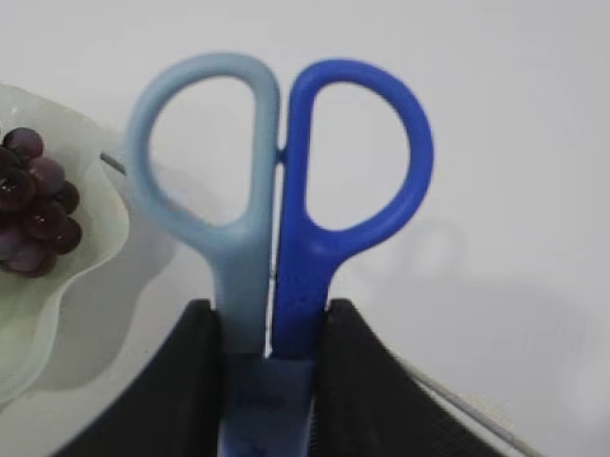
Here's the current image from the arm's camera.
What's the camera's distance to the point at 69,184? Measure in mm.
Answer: About 286 mm.
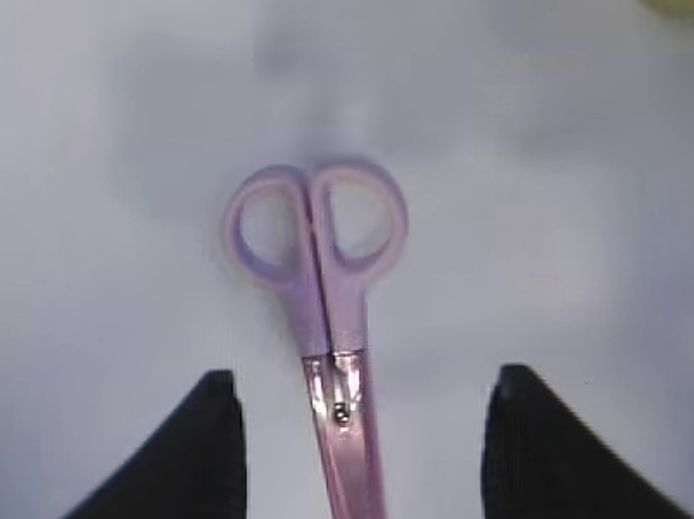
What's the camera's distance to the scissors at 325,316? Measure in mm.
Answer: About 254 mm.
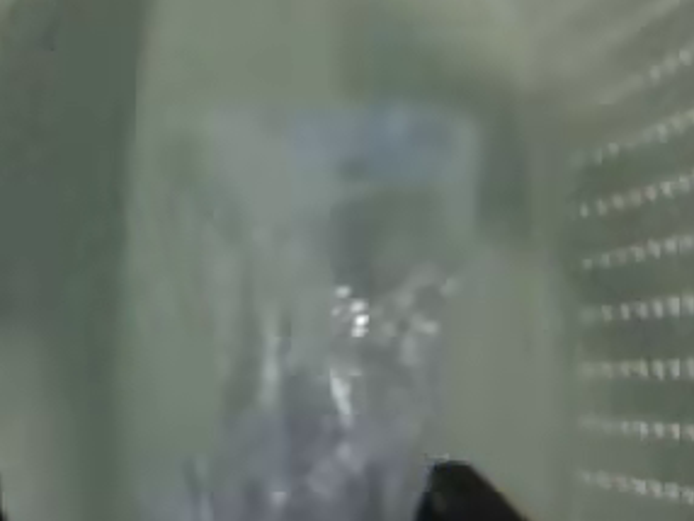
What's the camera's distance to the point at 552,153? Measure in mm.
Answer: About 255 mm.
